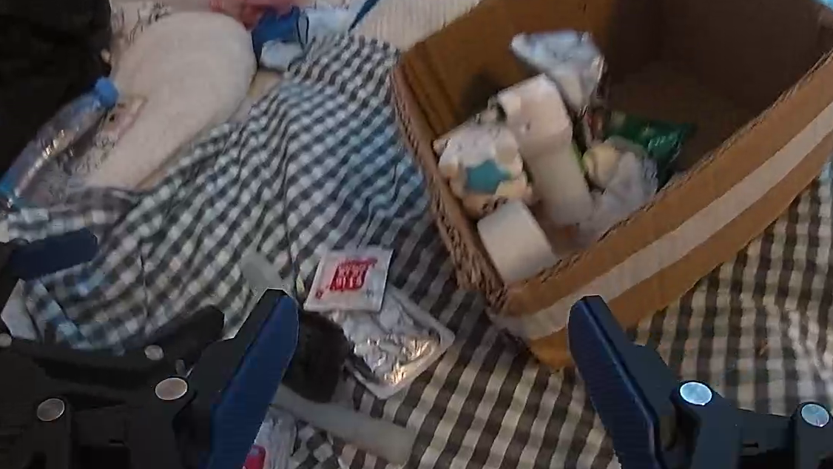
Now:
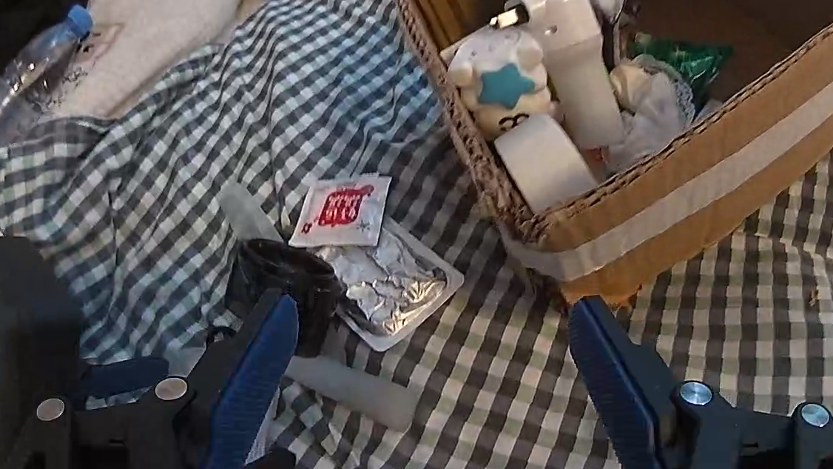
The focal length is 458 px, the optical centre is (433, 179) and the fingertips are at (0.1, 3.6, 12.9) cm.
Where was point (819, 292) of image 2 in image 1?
[769, 341]
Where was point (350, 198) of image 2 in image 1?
[357, 268]
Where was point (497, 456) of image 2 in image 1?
out of view
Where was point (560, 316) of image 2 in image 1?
[538, 368]
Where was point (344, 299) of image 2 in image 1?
[352, 355]
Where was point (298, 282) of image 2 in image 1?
[312, 340]
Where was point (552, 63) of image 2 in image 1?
[527, 153]
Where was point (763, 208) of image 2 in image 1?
[723, 267]
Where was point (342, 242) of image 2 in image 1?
[350, 307]
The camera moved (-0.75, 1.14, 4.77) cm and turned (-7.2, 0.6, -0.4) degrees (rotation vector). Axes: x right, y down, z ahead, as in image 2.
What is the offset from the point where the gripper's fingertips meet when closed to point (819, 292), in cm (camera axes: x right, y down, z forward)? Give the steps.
Same point in image 1: (769, 341)
Lens distortion: too large to triangulate
Depth ≈ 17.5 cm
Right of the camera ≈ 20.8 cm
Down from the camera ≈ 6.1 cm
From the fingertips = (right, down, depth) − fingertips = (20.8, 6.1, 17.5) − (0.1, 3.6, 12.9) = (20.7, 2.5, 4.6) cm
Is that point where the fingertips would close? no
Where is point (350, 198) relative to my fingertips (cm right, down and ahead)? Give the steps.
Same point in image 1: (357, 268)
Lens distortion: too large to triangulate
Depth ≈ 30.4 cm
Right of the camera = (x − centre x) × depth ÷ focal length = (350 − 433) × 30.4 ÷ 458 = -5.5 cm
Down from the camera = (y − centre y) × depth ÷ focal length = (198 − 179) × 30.4 ÷ 458 = 1.3 cm
From the fingertips = (right, down, depth) − fingertips = (-5.5, 1.3, 30.4) − (0.1, 3.6, 12.9) = (-5.6, -2.3, 17.5) cm
Is that point where the fingertips would close? no
